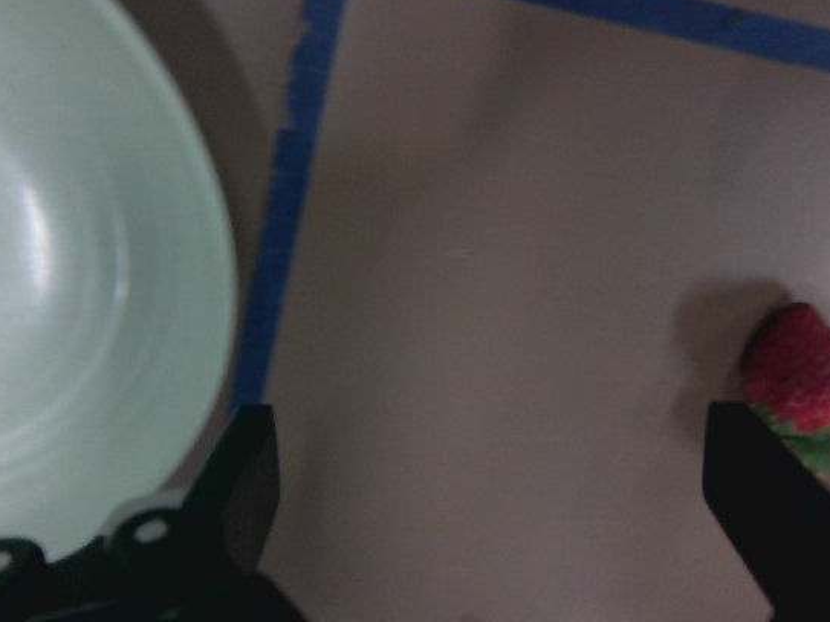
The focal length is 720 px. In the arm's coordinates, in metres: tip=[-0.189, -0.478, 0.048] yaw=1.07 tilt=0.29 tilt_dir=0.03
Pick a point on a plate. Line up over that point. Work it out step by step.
Plate: pixel (86, 263)
Where the gripper would land: (453, 310)
Gap right in the image: about -0.093 m
Gap up in the image: about 0.028 m
Image right, in the arm's axes = (cos(yaw), sin(yaw)) = (cos(1.07), sin(1.07)) = (0.480, 0.877)
Image up, in the arm's axes = (-sin(yaw), cos(yaw)) = (-0.877, 0.480)
Move = gap right * image right + gap up * image up = -0.093 * (0.480, 0.877) + 0.028 * (-0.877, 0.480) = (-0.069, -0.068) m
Goal = tip + move = (-0.189, -0.478) + (-0.069, -0.068) = (-0.258, -0.546) m
Distance to move = sqrt((-0.069)^2 + (-0.068)^2) = 0.097 m
Lined up already (within 0.02 m)? 0.097 >= 0.02, so no
